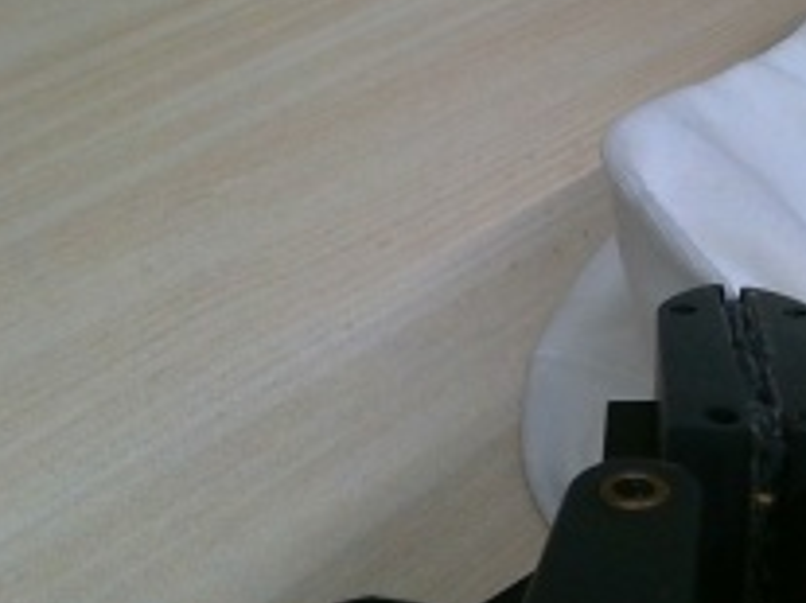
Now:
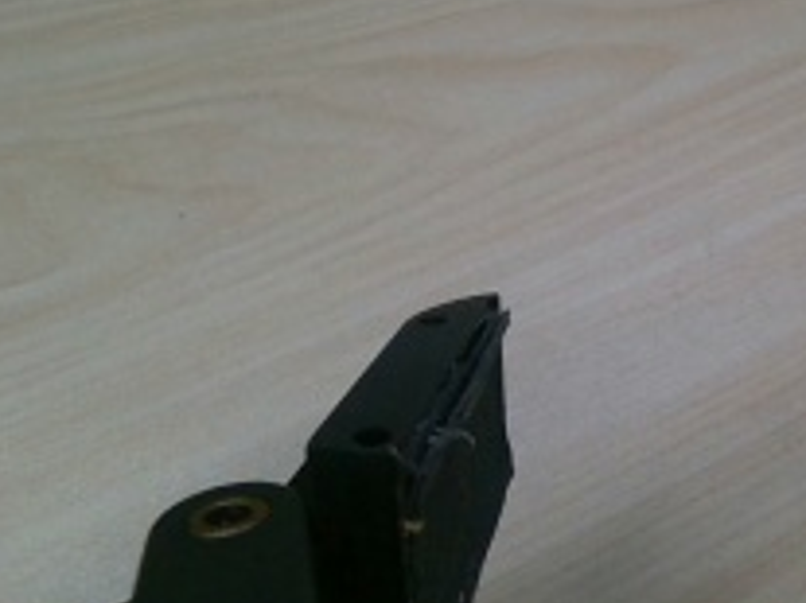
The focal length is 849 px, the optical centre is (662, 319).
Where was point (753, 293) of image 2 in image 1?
[45, 292]
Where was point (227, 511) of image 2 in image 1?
on the gripper
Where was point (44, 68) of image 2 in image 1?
out of view
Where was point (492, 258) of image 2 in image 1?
out of view
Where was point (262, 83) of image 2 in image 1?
out of view
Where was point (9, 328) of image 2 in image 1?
out of view
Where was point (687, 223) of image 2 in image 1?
out of view
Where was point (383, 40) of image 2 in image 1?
out of view
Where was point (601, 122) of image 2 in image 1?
out of view
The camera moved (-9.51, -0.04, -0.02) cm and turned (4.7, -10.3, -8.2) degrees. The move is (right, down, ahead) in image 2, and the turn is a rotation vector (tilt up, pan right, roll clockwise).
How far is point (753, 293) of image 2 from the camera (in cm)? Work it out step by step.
Same point in image 1: (45, 292)
Lens distortion: small
With the camera's turn undone = (45, 292) rotated by (-4.7, 10.3, 8.2) degrees = (258, 292)
Shift in x = 258 - 753 = -495 px
Pixels from centre = 258 - 662 = -404 px
Depth = (focal length * move right - pixels from centre * move ahead) / shift = (849 * (-9.51) - (-404) * (-0.02)) / (-495) = (-8073.99 - 8.08) / (-495) = -8082.07 / (-495) = 16.3 cm
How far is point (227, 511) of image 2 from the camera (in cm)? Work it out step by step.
Same point in image 1: it moves with the camera, so can't triangulate
Estimated depth ~ 6.6 cm
